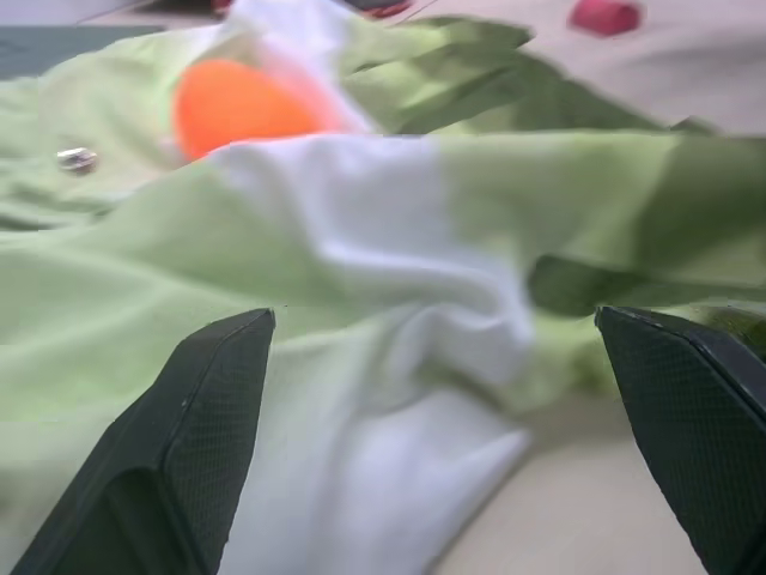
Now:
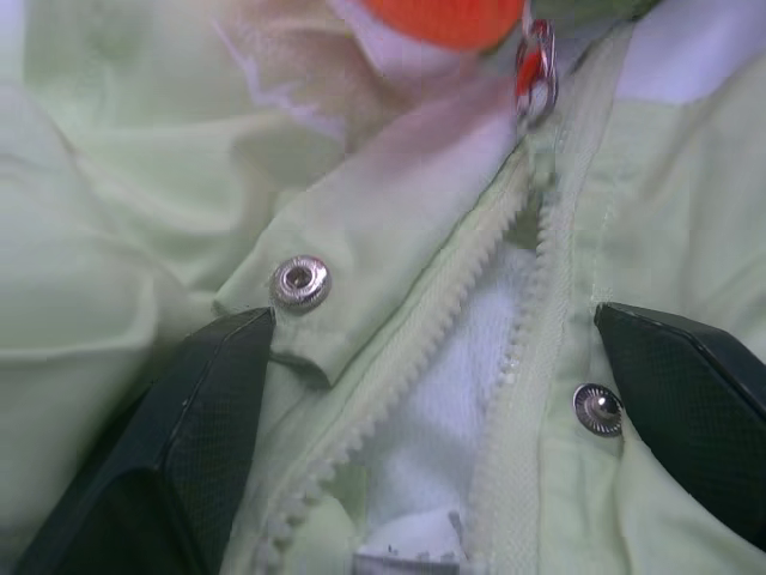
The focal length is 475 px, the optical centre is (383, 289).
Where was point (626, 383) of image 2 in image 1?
on the gripper
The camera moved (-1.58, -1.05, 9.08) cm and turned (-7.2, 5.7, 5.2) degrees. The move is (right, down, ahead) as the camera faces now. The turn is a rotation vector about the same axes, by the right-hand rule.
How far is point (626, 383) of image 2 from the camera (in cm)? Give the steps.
In image 1: it moves with the camera, so can't triangulate
Depth ≈ 9.7 cm
